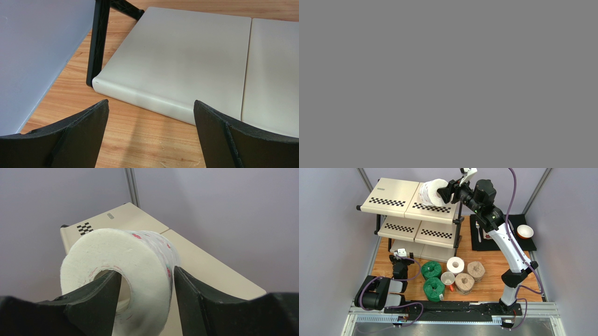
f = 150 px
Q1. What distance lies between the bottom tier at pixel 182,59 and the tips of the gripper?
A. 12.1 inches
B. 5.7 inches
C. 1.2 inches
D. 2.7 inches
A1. B

